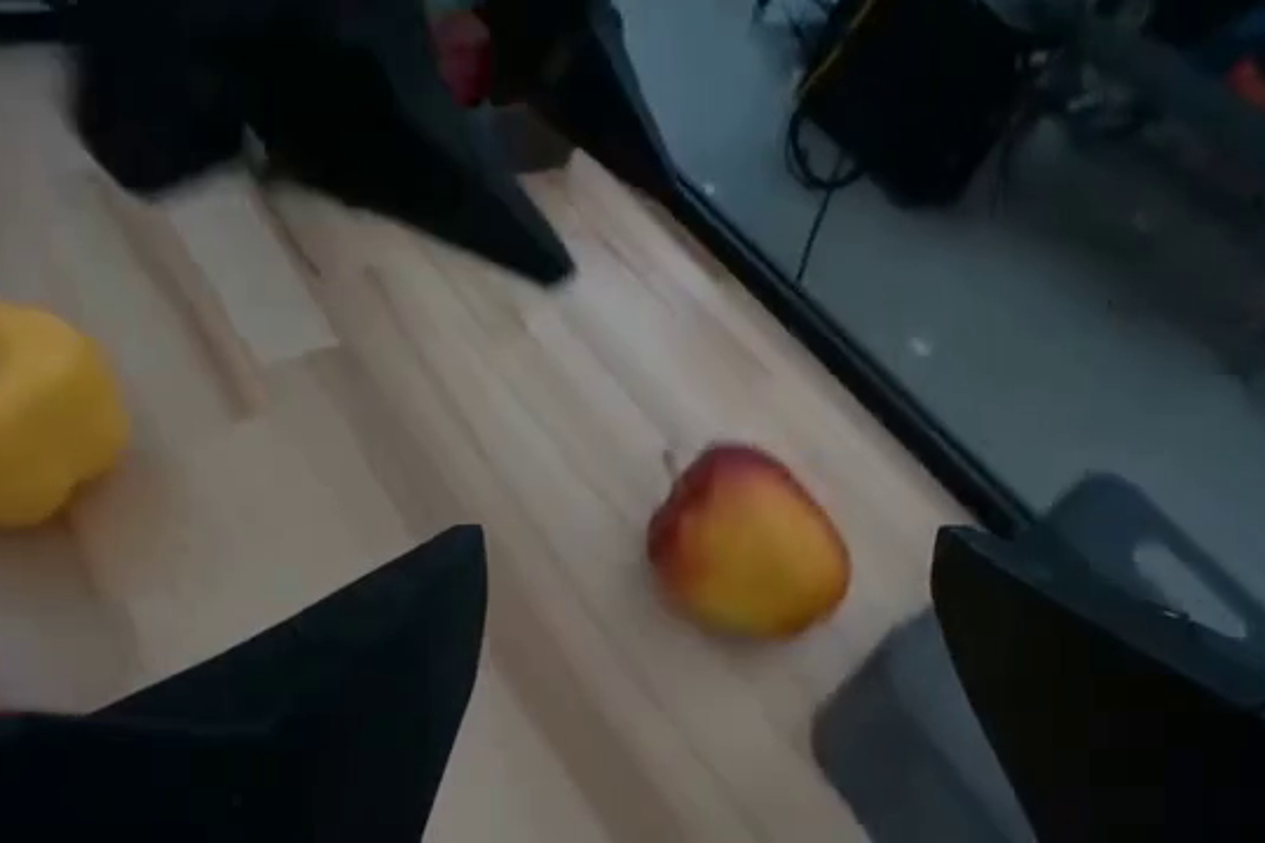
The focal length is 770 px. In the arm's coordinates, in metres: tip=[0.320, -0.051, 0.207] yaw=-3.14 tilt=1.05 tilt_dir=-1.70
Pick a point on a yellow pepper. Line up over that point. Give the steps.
Yellow pepper: at (8, 408)
Going straight down, the gripper lands: below the picture
Error right in the picture ≈ -0.199 m
Error up in the picture ≈ 0.108 m
Picture right, in the arm's axes = (cos(yaw), sin(yaw)) = (cos(-3.14), sin(-3.14)) = (-1.000, -0.002)
Picture up, in the arm's axes = (-sin(yaw), cos(yaw)) = (0.002, -1.000)
Move = error right × picture right + error up × picture up = -0.199 × (-1.000, -0.002) + 0.108 × (0.002, -1.000) = (0.199, -0.108) m
New position = tip + move = (0.320, -0.051) + (0.199, -0.108) = (0.519, -0.159) m
Distance to move = √(0.199² + (-0.108)²) = 0.226 m
Lined up before moving (within 0.02 m)? 0.226 ≥ 0.02, so no
